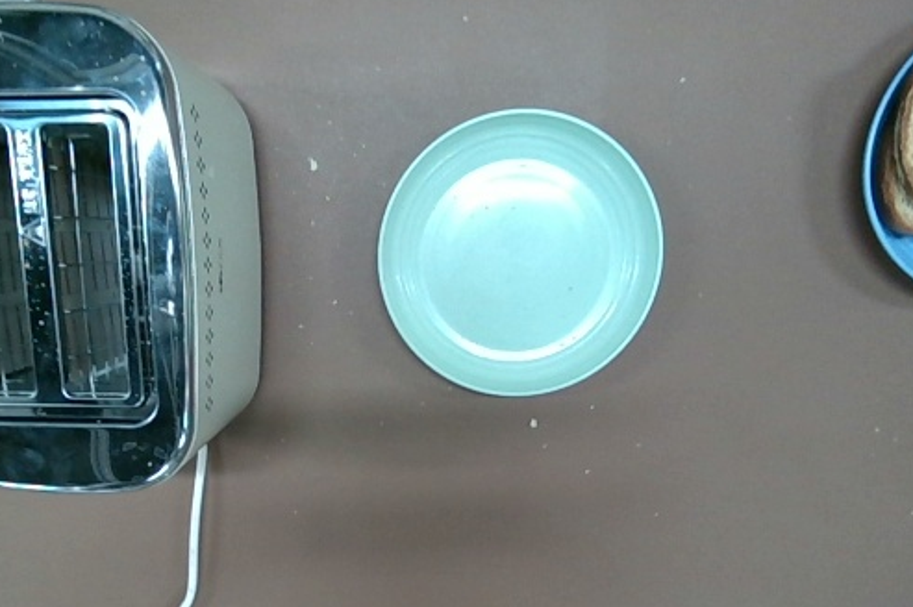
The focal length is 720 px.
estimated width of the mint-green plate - 8 in.
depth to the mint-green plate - 20 in.
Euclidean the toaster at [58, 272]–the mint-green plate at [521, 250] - 12 in.
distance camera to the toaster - 15 in.
